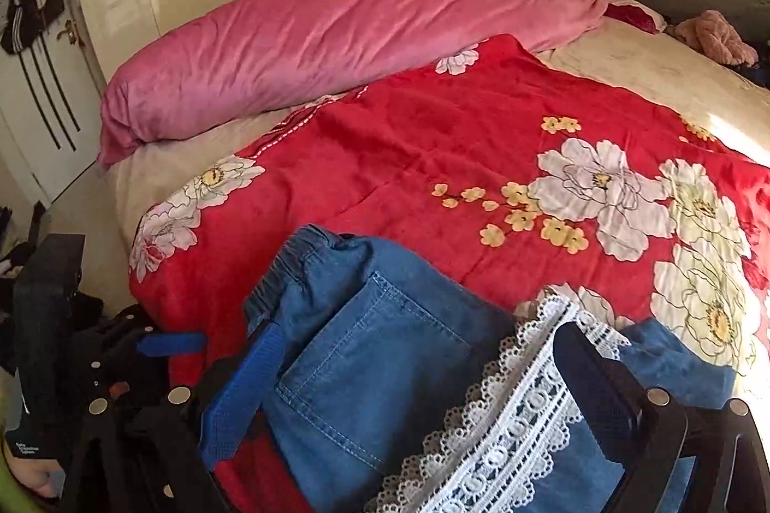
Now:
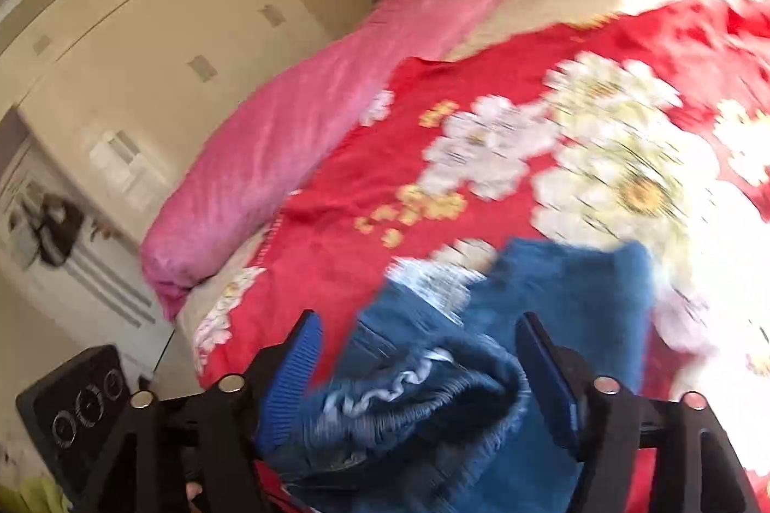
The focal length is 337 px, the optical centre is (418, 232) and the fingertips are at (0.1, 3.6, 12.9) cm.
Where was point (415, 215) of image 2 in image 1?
[523, 222]
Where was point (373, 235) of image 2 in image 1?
[461, 217]
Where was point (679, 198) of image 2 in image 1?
[738, 340]
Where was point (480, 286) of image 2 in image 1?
[627, 350]
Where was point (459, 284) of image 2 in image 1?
[611, 341]
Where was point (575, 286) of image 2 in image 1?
[692, 382]
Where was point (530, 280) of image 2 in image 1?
[666, 364]
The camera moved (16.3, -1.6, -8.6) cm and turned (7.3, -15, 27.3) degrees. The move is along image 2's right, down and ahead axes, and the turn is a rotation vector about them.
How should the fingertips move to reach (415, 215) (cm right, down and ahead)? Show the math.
Same point in image 1: (523, 222)
Lens distortion: small
Corrected for the turn = (523, 222) rotated by (-7.3, 15, -27.3) degrees = (618, 190)
Parallax in x = 618 - 415 = 203 px
Pixels from centre = 618 - 418 = 200 px
Depth = (focal length * move right - pixels from centre * move ahead) / parallax = (337 * 16.3 - 200 * (-8.6)) / 203 = (5493.1 - (-1720)) / 203 = 7213.1 / 203 = 35.5 cm
Right of the camera = (x - centre x) * depth / focal length = (415 - 418) * 35.5 / 337 = -0.3 cm
Down from the camera = (y - centre y) * depth / focal length = (215 - 232) * 35.5 / 337 = -1.8 cm
Offset = (right, down, depth) - fingertips = (-0.3, -1.8, 35.5) - (0.1, 3.6, 12.9) = (-0.4, -5.4, 22.6) cm
If I closed now, would that point be between the fingertips? no
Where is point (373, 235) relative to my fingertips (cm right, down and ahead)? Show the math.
Same point in image 1: (461, 217)
Lens distortion: small
Corrected for the turn = (461, 217) rotated by (-7.3, 15, -27.3) degrees = (550, 218)
Parallax in x = 550 - 373 = 177 px
Pixels from centre = 550 - 418 = 132 px
Depth = (focal length * move right - pixels from centre * move ahead) / parallax = (337 * 16.3 - 132 * (-8.6)) / 177 = (5493.1 - (-1135.2)) / 177 = 6628.3 / 177 = 37.4 cm
Right of the camera = (x - centre x) * depth / focal length = (373 - 418) * 37.4 / 337 = -5.0 cm
Down from the camera = (y - centre y) * depth / focal length = (235 - 232) * 37.4 / 337 = 0.3 cm
Offset = (right, down, depth) - fingertips = (-5.0, 0.3, 37.4) - (0.1, 3.6, 12.9) = (-5.1, -3.3, 24.5) cm
If I closed now, would that point be between the fingertips? no
